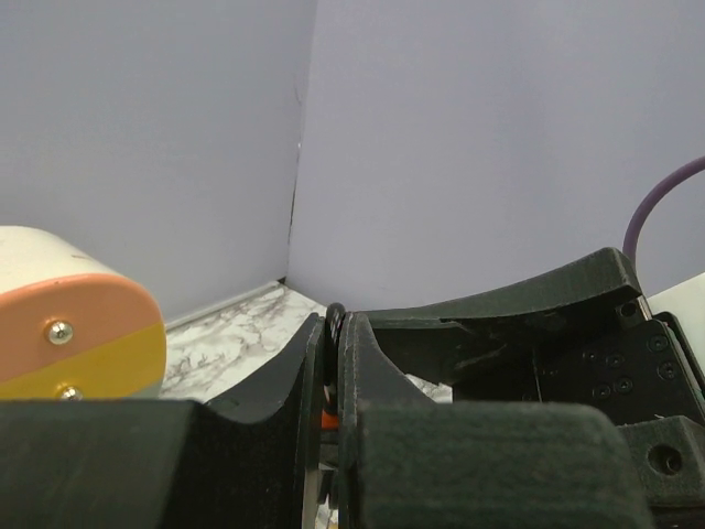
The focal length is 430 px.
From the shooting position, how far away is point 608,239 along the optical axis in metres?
0.634

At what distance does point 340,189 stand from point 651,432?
0.802m

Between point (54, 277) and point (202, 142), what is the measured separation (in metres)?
0.395

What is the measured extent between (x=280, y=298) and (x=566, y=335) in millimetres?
797

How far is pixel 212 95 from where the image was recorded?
0.694 meters

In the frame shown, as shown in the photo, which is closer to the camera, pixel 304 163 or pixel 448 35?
pixel 448 35

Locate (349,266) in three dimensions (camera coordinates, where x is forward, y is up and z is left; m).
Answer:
(0.924, 0.009, 0.015)

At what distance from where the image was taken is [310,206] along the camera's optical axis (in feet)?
3.101

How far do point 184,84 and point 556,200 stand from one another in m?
0.595

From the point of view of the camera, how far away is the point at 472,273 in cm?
77.0

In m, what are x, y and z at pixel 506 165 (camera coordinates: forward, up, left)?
(0.690, 0.167, -0.240)

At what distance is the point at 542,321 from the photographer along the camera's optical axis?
6.53 inches

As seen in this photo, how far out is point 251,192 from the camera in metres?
0.848

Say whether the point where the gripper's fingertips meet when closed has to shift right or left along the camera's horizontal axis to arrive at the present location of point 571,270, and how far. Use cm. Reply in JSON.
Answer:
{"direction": "right", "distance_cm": 9.1}

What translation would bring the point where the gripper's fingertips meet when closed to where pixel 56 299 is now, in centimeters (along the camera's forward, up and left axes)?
(23.1, -0.7, 26.0)

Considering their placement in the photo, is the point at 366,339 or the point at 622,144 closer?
the point at 366,339

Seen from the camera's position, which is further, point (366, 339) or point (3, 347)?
point (3, 347)

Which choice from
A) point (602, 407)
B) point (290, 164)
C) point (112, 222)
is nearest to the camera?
point (602, 407)

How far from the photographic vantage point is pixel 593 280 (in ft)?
0.522

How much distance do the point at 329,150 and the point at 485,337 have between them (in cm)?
75.8

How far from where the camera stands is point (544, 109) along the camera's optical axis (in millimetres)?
637

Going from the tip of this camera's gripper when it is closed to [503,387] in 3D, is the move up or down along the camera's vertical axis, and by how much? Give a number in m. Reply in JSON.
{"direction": "down", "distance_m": 0.033}

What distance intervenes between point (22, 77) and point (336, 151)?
51.1cm

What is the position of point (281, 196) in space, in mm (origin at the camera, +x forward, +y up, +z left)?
(923, 157, 160)

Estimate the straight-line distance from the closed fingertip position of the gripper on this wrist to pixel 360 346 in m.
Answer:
0.042

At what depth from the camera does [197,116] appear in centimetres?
68.7

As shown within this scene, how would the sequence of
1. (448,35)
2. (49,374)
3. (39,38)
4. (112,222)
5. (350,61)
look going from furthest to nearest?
(350,61) > (448,35) > (112,222) > (39,38) > (49,374)
